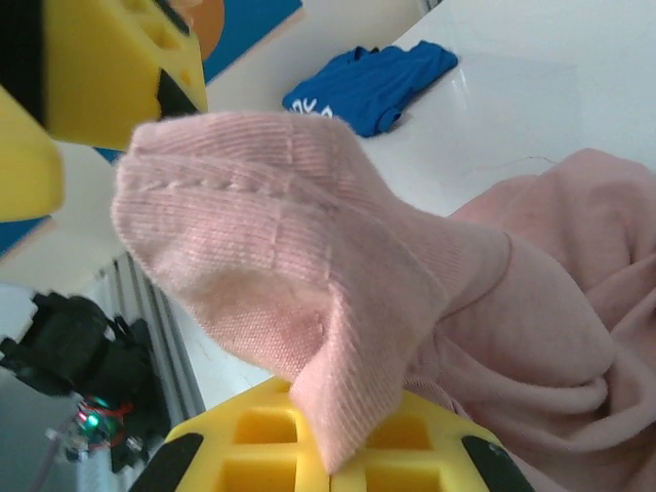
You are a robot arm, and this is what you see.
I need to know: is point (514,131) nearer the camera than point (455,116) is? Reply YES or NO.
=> YES
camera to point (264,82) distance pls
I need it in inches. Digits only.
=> 27.3
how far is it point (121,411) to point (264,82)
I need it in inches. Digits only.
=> 21.4
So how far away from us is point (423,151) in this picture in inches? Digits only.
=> 19.0
